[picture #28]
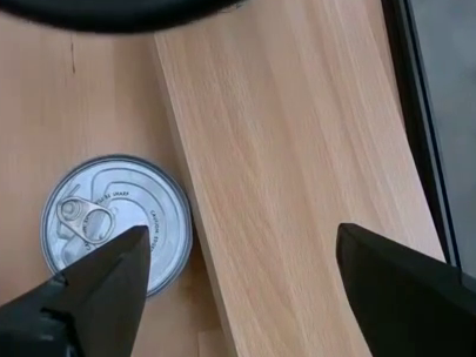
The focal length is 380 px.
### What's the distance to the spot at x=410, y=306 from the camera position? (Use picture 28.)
Approx. 77 millimeters.

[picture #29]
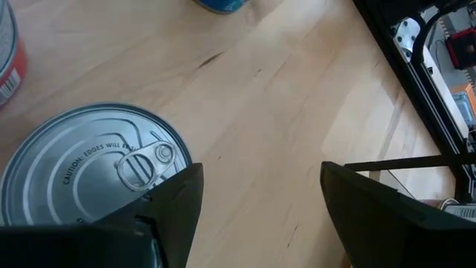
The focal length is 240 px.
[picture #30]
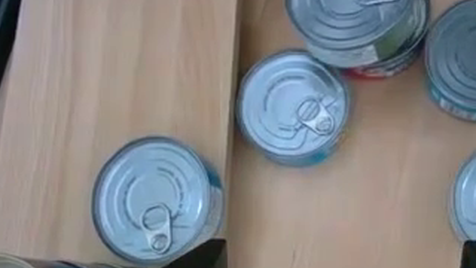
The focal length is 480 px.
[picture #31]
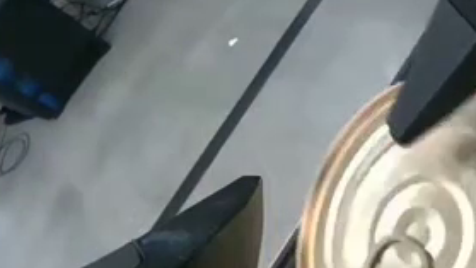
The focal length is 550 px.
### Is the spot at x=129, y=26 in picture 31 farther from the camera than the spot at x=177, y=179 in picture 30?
Yes.

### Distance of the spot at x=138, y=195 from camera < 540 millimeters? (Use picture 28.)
Yes.

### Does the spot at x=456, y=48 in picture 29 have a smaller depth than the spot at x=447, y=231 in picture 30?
No.

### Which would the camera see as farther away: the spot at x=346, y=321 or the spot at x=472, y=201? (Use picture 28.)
The spot at x=472, y=201.

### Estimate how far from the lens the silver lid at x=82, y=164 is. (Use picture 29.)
Approx. 116 millimeters.

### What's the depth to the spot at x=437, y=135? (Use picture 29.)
Approx. 441 millimeters.

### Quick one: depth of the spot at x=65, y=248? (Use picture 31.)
Approx. 2209 millimeters.

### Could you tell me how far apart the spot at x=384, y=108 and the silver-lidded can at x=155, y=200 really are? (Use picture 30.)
Approx. 185 millimeters.

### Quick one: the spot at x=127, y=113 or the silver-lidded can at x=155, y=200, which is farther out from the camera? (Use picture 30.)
The spot at x=127, y=113.

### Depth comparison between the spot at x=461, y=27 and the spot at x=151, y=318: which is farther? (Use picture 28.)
The spot at x=461, y=27.

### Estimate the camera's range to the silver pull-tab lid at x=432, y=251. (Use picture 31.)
Approx. 142 millimeters.

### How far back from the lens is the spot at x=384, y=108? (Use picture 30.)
Approx. 369 millimeters.

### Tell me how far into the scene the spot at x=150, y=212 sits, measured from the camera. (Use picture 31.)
Approx. 2002 millimeters.

